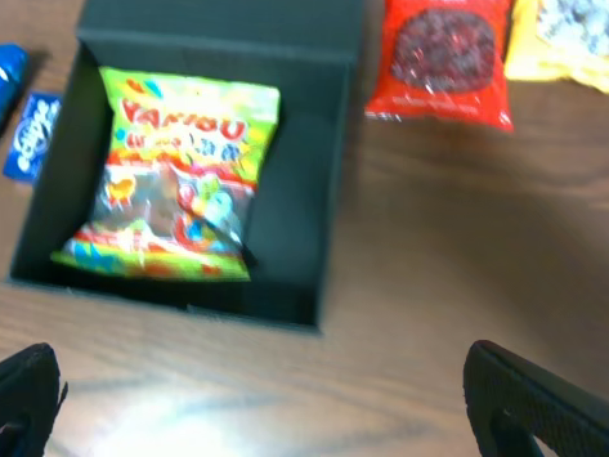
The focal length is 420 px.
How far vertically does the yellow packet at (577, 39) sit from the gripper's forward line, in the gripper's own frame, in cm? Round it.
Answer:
7 up
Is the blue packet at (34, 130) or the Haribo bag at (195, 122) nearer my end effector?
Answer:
Haribo bag
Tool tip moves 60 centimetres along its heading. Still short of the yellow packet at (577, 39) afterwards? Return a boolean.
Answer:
false
